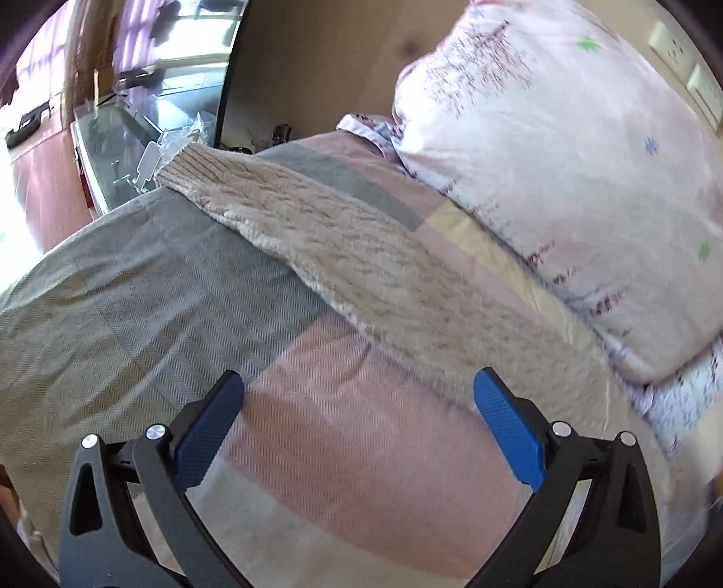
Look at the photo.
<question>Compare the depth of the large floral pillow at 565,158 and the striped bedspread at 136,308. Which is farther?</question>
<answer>The large floral pillow</answer>
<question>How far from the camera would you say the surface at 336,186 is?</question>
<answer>~204 millimetres</answer>
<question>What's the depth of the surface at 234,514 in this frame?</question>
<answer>~74 millimetres</answer>
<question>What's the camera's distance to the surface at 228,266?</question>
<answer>~134 millimetres</answer>
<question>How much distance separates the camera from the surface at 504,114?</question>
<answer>~186 millimetres</answer>
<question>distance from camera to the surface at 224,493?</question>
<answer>~77 millimetres</answer>
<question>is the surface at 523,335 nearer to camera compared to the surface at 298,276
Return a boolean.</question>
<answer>False</answer>
